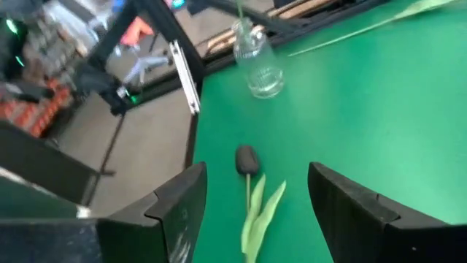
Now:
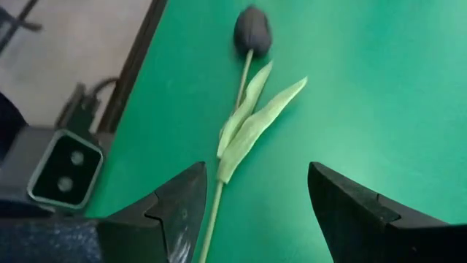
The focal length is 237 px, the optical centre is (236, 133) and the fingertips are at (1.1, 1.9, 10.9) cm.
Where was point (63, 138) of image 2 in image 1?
out of view
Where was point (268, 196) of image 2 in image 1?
out of view
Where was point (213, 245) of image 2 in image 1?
out of view
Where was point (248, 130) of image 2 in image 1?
[257, 228]
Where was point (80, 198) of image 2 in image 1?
out of view
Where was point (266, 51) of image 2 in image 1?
[258, 171]
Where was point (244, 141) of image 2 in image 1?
[257, 236]
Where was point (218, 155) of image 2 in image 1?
[242, 251]
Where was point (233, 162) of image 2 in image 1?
[253, 253]
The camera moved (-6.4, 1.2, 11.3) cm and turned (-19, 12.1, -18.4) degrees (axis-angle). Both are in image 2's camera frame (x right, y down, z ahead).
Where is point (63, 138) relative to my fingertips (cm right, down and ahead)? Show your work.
Same point in image 1: out of view, so can't triangulate
Estimated depth ≈ 14.3 cm
Right of the camera ≈ -10.7 cm
Down from the camera ≈ 0.3 cm
From the fingertips = (right, down, depth) - fingertips = (-10.7, 0.3, 14.3) - (1.1, 1.9, 10.9) = (-11.8, -1.6, 3.4) cm
Between the fingers? no
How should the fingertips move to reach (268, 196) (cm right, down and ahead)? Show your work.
Same point in image 1: out of view, so can't triangulate
Estimated depth ≈ 16.5 cm
Right of the camera = (x - centre x) × depth / focal length = (268 - 236) × 16.5 / 237 = 2.2 cm
Down from the camera = (y - centre y) × depth / focal length = (196 - 133) × 16.5 / 237 = 4.4 cm
From the fingertips = (right, down, depth) - fingertips = (2.2, 4.4, 16.5) - (1.1, 1.9, 10.9) = (1.1, 2.5, 5.6) cm
Between the fingers? no
